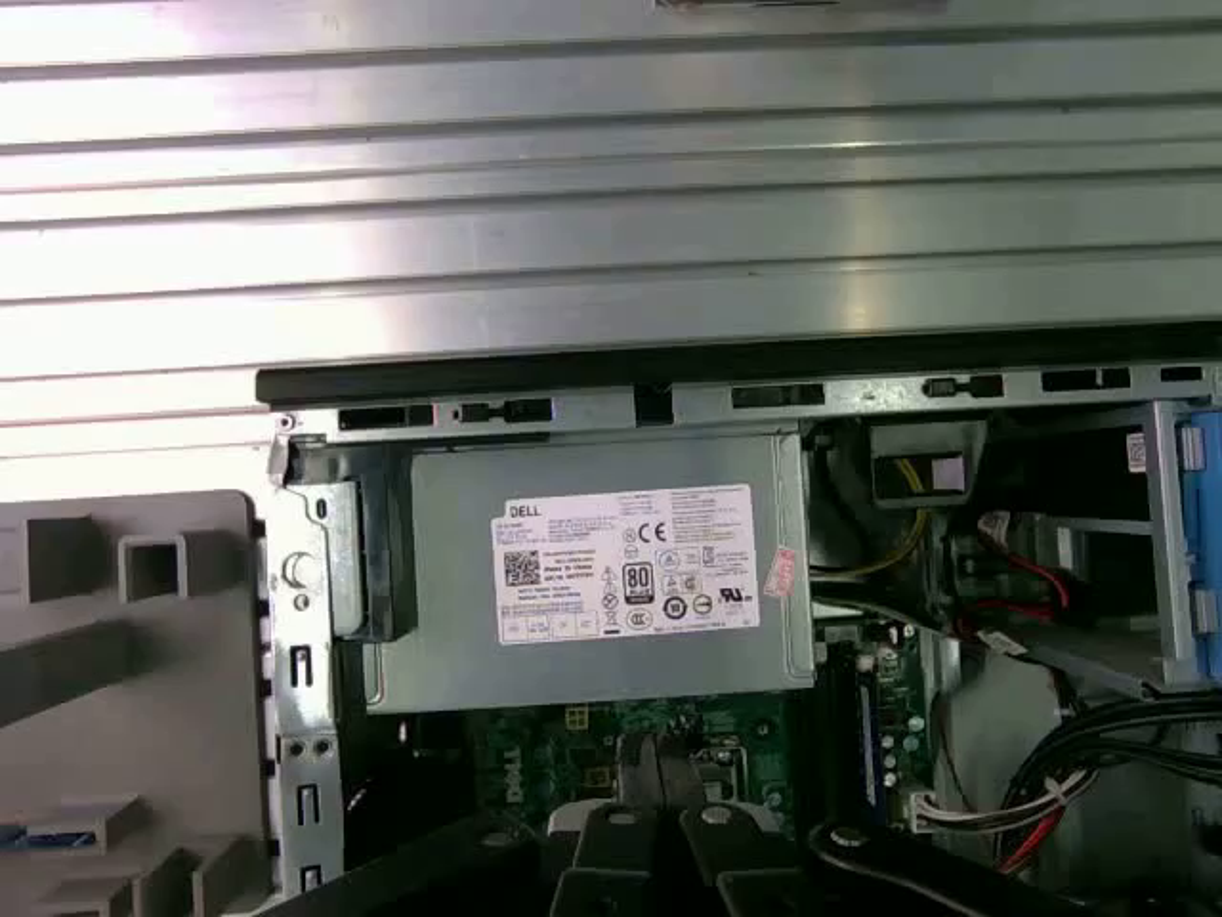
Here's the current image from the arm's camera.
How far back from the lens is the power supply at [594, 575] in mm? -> 224 millimetres
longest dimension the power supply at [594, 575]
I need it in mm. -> 115 millimetres
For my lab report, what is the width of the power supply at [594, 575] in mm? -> 76 millimetres
